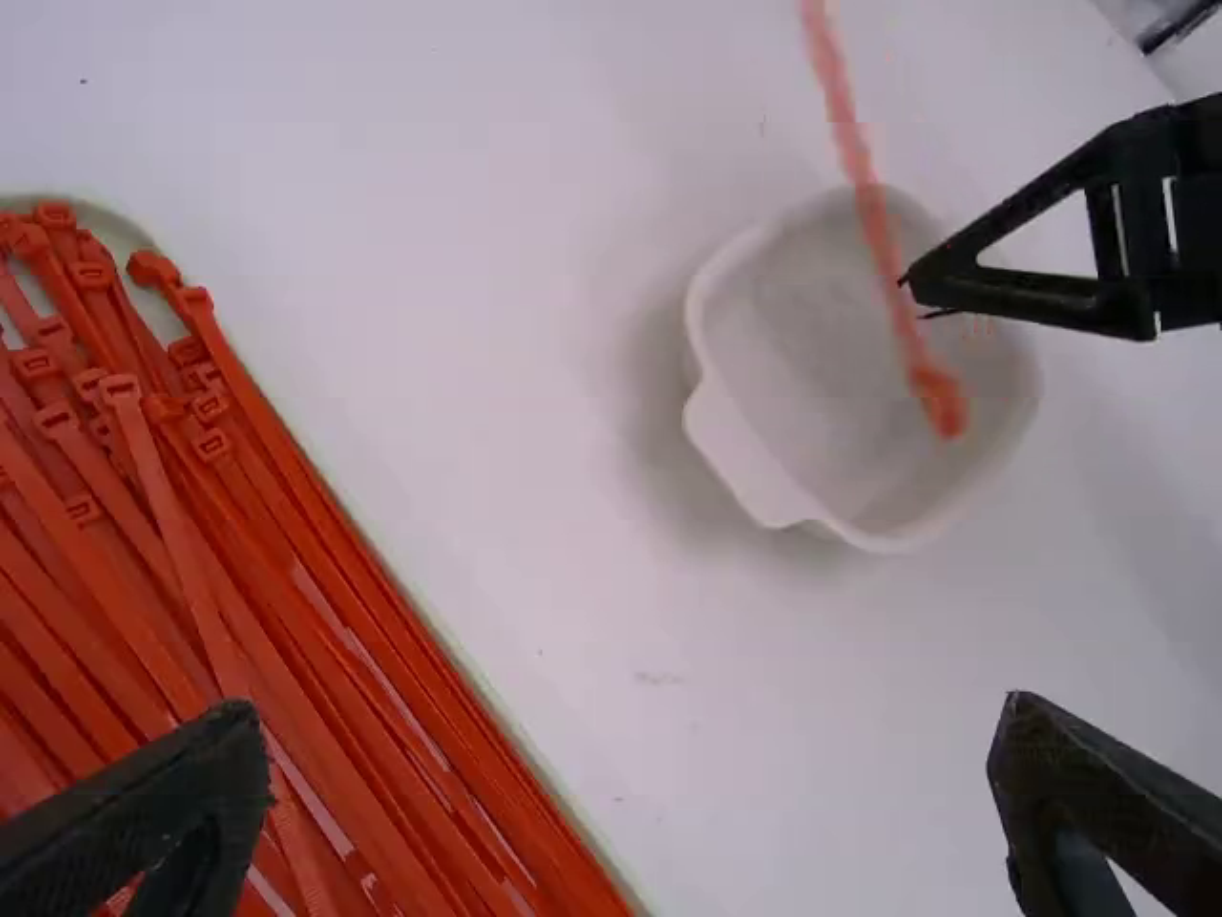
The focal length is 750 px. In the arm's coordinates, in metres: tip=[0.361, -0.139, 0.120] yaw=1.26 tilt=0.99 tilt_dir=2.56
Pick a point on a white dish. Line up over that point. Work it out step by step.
White dish: pixel (804, 419)
Going straight down, the gripper lands at: (444, 798)
Gap right in the image ≈ 0.147 m
Gap up in the image ≈ 0.163 m
Image right, in the arm's axes = (cos(yaw), sin(yaw)) = (cos(1.26), sin(1.26)) = (0.306, 0.952)
Image up, in the arm's axes = (-sin(yaw), cos(yaw)) = (-0.952, 0.306)
Move = gap right × image right + gap up × image up = 0.147 × (0.306, 0.952) + 0.163 × (-0.952, 0.306) = (-0.110, 0.190) m
Goal = tip + move = (0.361, -0.139) + (-0.110, 0.190) = (0.251, 0.051) m
Distance to move = √((-0.110)² + 0.190²) = 0.220 m
Lined up before moving (within 0.02 m)? 0.220 ≥ 0.02, so no
